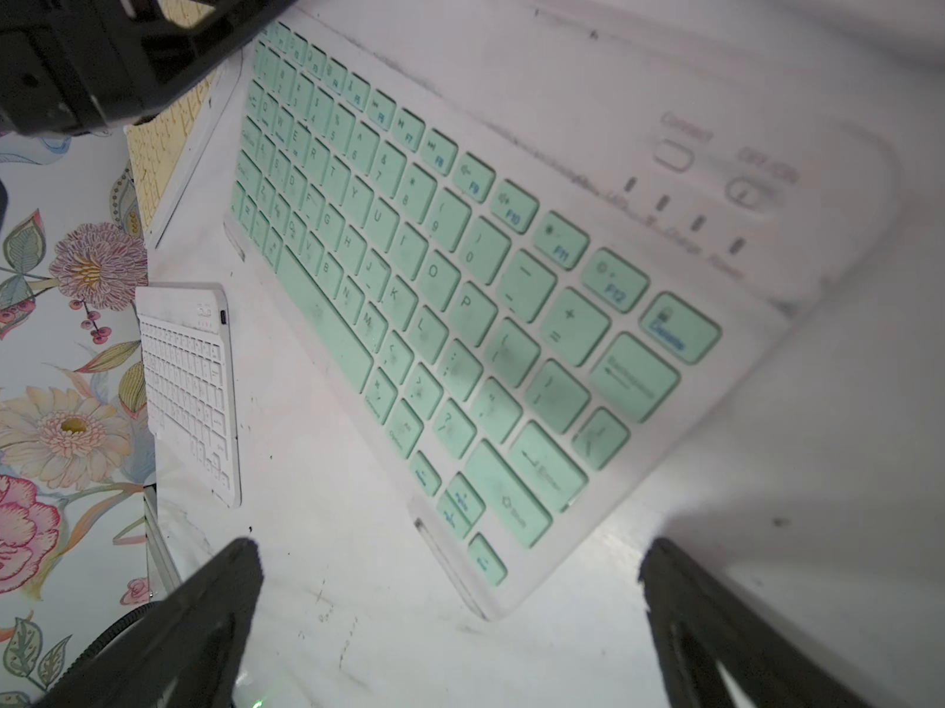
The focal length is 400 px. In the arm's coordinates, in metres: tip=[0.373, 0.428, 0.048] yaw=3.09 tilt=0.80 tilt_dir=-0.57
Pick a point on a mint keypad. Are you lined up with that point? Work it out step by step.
Mint keypad: pixel (434, 294)
Spot straight below the gripper: (525, 511)
Error right in the picture ~ -0.036 m
Error up in the picture ~ 0.061 m
Picture right, in the arm's axes = (cos(yaw), sin(yaw)) = (cos(3.09), sin(3.09)) = (-0.999, 0.052)
Picture up, in the arm's axes = (-sin(yaw), cos(yaw)) = (-0.052, -0.999)
Move = error right * picture right + error up * picture up = -0.036 * (-0.999, 0.052) + 0.061 * (-0.052, -0.999) = (0.033, -0.063) m
New position = tip + move = (0.373, 0.428) + (0.033, -0.063) = (0.406, 0.365) m
Length of the move = sqrt(0.033**2 + (-0.063)**2) = 0.071 m
Lined up (within 0.02 m)? 0.071 >= 0.02, so no
